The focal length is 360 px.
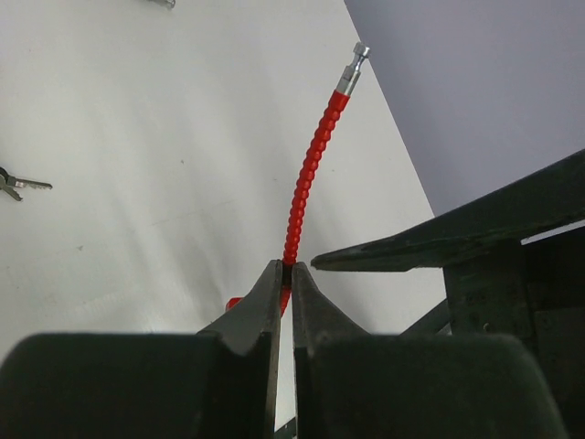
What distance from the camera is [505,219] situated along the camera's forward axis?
5.19 inches

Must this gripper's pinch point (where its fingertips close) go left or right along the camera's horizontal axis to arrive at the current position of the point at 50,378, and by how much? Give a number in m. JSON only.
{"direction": "left", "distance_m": 0.018}

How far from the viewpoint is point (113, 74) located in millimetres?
356

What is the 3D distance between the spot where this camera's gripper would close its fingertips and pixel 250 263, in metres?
0.24

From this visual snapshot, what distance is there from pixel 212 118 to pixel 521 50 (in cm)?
41.7

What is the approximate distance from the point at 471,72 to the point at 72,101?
20.54 inches

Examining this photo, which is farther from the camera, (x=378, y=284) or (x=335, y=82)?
(x=335, y=82)

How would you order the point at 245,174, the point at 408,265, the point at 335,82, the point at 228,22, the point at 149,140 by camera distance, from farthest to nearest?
the point at 335,82
the point at 228,22
the point at 245,174
the point at 149,140
the point at 408,265

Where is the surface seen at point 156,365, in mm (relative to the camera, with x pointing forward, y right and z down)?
(32, -13, 13)

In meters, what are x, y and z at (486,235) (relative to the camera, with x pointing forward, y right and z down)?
(0.136, 0.074, 0.004)

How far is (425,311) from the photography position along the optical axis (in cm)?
51.1

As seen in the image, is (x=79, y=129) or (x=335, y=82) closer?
(x=79, y=129)

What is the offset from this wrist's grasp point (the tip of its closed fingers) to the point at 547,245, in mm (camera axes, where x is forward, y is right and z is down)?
(1, 111, -10)

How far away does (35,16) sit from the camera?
1.084ft

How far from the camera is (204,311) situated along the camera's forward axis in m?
0.35

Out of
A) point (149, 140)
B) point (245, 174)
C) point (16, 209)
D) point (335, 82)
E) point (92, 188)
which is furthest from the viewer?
point (335, 82)

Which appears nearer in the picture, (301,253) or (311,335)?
(311,335)

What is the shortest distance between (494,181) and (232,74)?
1.377 feet

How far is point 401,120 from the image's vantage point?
633mm

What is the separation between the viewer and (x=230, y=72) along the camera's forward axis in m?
0.43

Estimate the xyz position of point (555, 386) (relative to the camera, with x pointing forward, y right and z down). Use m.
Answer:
(0.129, 0.096, 0.059)

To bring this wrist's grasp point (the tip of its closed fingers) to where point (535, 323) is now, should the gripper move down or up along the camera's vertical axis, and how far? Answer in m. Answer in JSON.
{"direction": "down", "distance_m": 0.021}

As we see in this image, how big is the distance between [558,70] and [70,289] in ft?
1.96

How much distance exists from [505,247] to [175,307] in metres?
0.28

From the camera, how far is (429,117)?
59.4cm

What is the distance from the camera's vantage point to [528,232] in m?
0.13

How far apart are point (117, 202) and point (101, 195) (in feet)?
0.05
